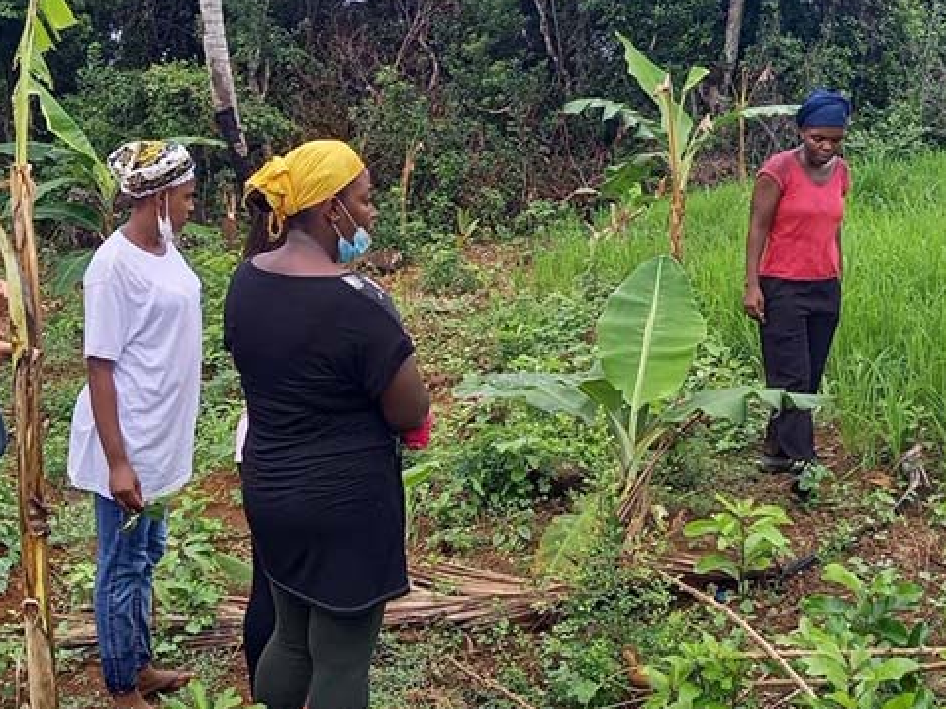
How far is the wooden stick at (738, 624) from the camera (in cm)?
243.6
